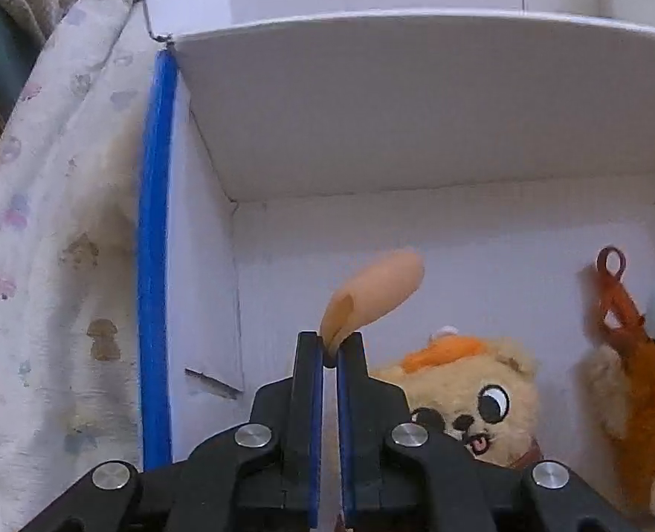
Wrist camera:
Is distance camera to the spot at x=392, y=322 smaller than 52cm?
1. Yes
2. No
1

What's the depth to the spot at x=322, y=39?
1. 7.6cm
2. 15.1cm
2

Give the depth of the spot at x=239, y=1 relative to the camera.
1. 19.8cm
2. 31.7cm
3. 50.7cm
2

